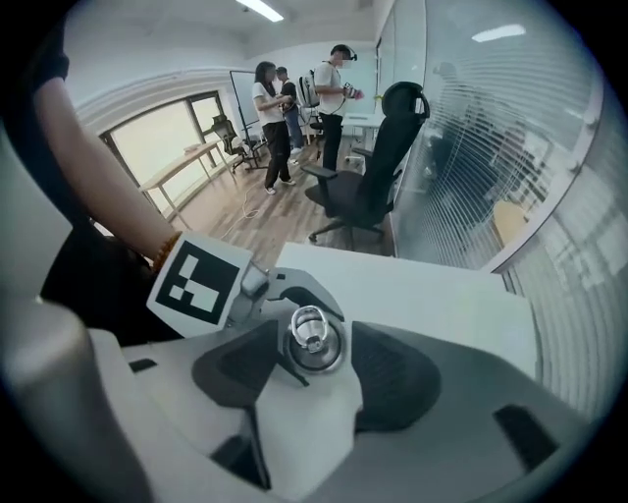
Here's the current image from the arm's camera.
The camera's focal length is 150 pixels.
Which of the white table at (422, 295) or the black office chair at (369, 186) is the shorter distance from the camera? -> The white table
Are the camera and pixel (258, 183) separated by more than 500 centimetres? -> No
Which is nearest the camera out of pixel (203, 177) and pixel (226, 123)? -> Pixel (226, 123)
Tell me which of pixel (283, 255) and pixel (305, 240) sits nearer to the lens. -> Pixel (283, 255)
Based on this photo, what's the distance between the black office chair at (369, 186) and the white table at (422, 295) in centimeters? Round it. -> Around 61 centimetres
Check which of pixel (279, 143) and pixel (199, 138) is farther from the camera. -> Pixel (199, 138)
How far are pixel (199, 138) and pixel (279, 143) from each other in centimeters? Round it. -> Around 256 centimetres
